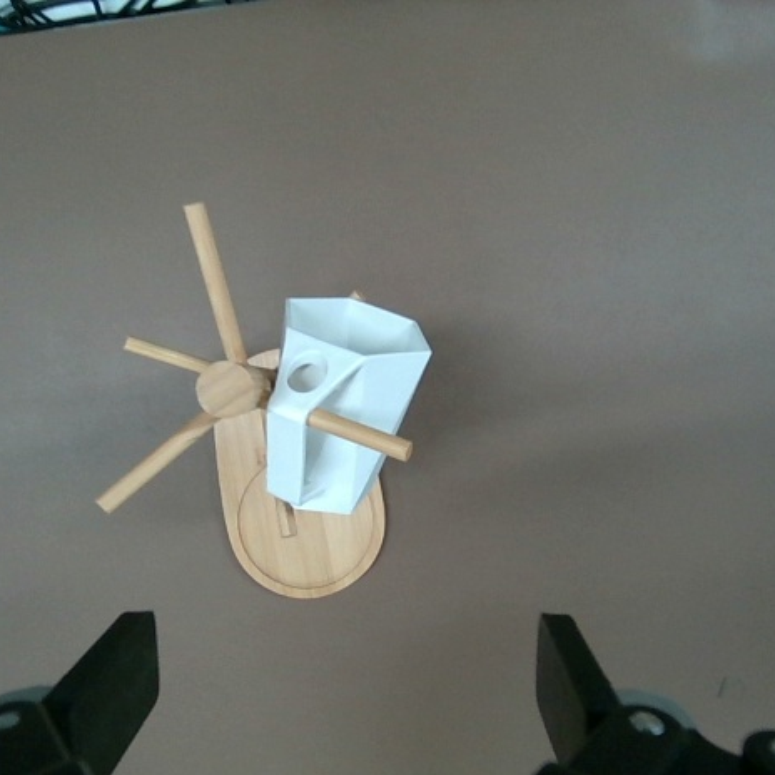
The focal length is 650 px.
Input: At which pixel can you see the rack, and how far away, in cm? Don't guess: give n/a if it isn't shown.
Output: column 306, row 552, 56.8 cm
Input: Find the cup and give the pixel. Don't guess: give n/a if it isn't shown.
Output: column 341, row 411
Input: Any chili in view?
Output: nope
